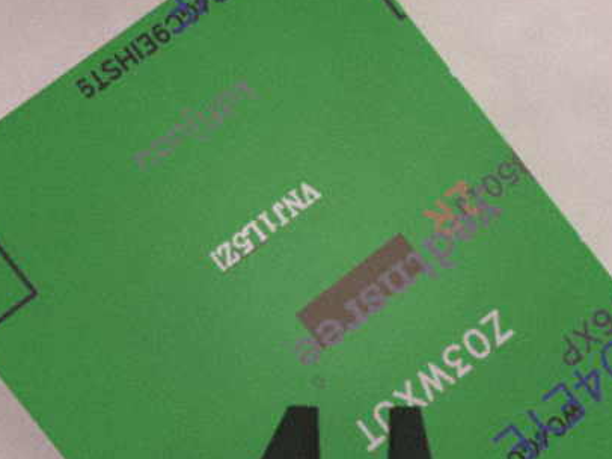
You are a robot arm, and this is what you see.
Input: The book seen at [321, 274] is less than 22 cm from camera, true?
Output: Yes
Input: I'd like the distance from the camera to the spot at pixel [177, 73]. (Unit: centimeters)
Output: 18.2 cm
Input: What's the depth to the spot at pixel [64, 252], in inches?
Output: 7.1 in
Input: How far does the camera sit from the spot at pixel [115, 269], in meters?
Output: 0.179 m
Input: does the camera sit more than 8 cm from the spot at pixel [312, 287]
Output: Yes
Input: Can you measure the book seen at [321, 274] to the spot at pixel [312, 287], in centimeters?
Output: 0.5 cm
